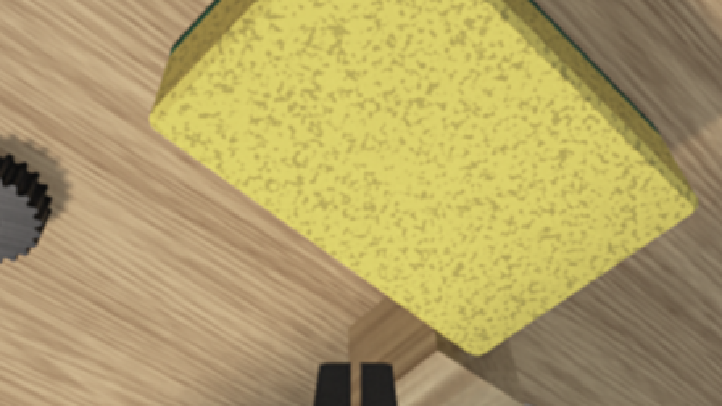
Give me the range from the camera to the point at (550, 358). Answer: 11.3 inches.
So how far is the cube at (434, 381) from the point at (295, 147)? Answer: 3.4 inches.
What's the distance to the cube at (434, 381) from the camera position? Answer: 9.4 inches.
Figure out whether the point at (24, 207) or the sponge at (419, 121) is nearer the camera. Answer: The sponge at (419, 121).
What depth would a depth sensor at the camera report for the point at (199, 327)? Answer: 10.8 inches.
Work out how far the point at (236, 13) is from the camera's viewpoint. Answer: 7.0 inches.
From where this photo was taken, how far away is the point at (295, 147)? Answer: 7.5 inches.
